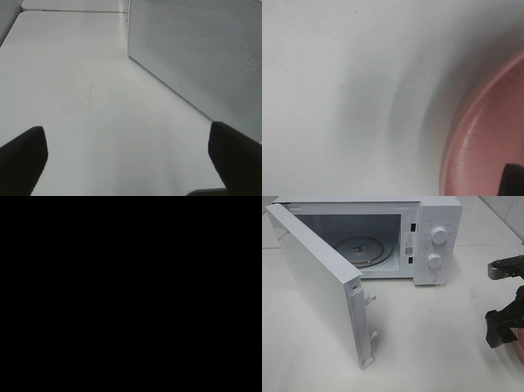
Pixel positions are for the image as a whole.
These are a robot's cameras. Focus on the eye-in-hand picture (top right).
Estimate depth: the pink plate at pixel <482, 161>. Answer in a sentence.
The pink plate at pixel <482, 161> appears at a camera distance of 0.224 meters.
Estimate depth: the spot at <462, 136>. Answer in a sentence.
The spot at <462, 136> appears at a camera distance of 0.220 meters.
Estimate depth: the spot at <338, 170>. Answer in a sentence.
The spot at <338, 170> appears at a camera distance of 0.222 meters.
Estimate depth: the spot at <327, 107>. Answer in a sentence.
The spot at <327, 107> appears at a camera distance of 0.212 meters.
